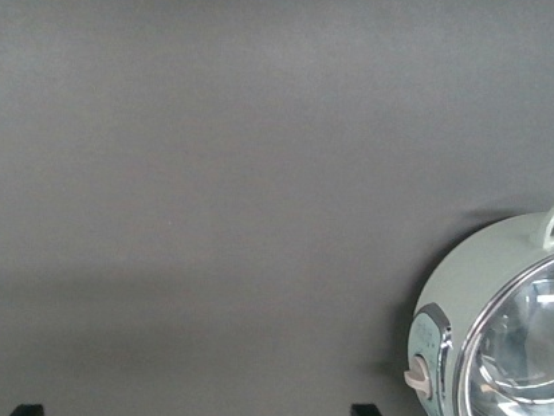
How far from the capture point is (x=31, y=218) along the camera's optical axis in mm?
524

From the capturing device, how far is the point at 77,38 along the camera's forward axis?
500 millimetres

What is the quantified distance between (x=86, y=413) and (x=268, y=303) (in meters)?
0.25

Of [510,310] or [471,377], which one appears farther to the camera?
[510,310]

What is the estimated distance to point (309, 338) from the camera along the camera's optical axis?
555 millimetres

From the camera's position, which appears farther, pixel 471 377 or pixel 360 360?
pixel 360 360

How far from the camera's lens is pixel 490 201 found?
1.774 ft

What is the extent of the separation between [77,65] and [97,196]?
0.13 m

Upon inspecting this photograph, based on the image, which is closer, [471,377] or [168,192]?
[471,377]

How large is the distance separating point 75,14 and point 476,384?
0.50 meters

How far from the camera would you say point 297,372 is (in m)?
0.56

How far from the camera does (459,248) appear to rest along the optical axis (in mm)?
516

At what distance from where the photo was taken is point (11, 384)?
0.55 metres

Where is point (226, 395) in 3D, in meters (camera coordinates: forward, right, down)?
(0.562, -0.057, 0.208)

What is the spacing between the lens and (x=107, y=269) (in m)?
0.54

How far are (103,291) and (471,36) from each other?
44.4 cm

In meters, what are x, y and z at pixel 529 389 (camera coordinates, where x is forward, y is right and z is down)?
(0.525, 0.247, 0.180)

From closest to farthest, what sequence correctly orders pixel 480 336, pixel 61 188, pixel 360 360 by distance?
pixel 480 336, pixel 61 188, pixel 360 360

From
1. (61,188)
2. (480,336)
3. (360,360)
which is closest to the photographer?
(480,336)

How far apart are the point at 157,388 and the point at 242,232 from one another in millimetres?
201

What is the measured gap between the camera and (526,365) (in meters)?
0.53

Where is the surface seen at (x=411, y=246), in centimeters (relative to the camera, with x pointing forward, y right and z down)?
(54.5, 13.5, 4.0)

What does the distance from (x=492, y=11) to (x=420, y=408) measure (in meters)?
0.41
